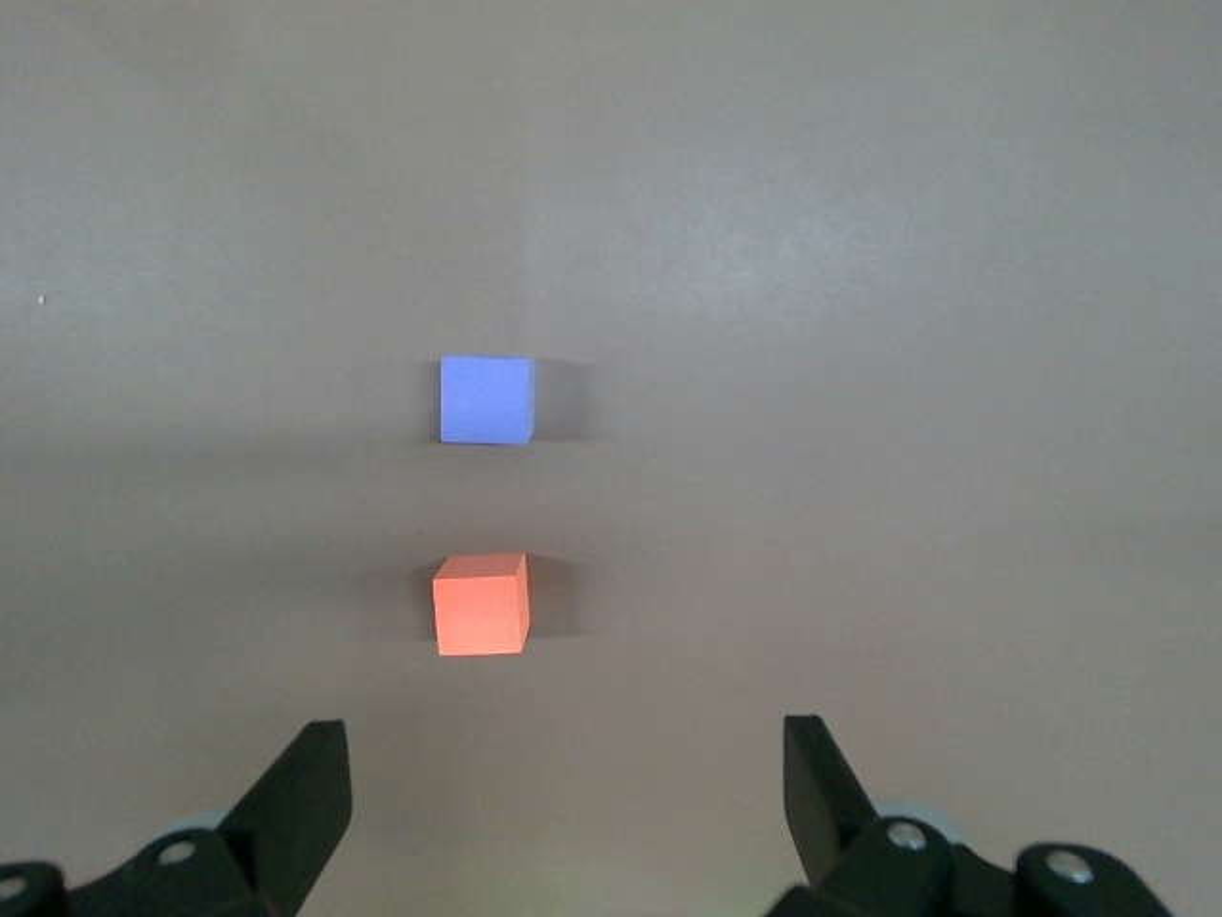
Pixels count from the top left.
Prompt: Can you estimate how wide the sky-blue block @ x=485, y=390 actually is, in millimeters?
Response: around 64 millimeters

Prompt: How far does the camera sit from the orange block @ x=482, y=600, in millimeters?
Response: around 539 millimeters

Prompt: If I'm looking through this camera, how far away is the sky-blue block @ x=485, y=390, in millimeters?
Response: around 512 millimeters

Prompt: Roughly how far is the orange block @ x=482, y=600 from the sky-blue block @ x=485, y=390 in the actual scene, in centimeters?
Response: around 15.3 centimeters

